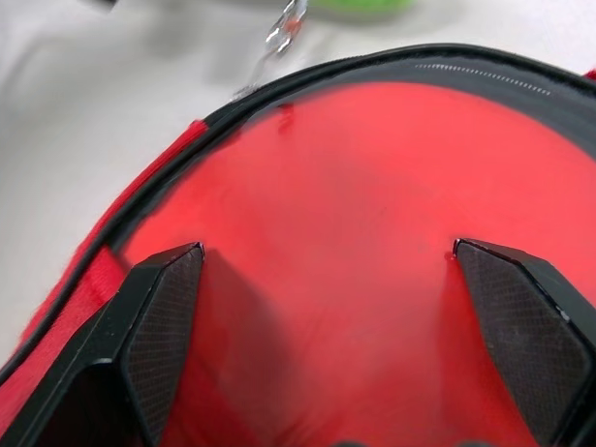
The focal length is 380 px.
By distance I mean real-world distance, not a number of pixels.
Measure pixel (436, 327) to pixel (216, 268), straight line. Best guess: 5.8 cm.
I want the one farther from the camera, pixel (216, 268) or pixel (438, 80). Pixel (438, 80) is deeper.
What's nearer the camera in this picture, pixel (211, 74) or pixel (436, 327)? Pixel (436, 327), by the look of it.
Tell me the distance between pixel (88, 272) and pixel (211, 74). That's roughly 10.3 cm.
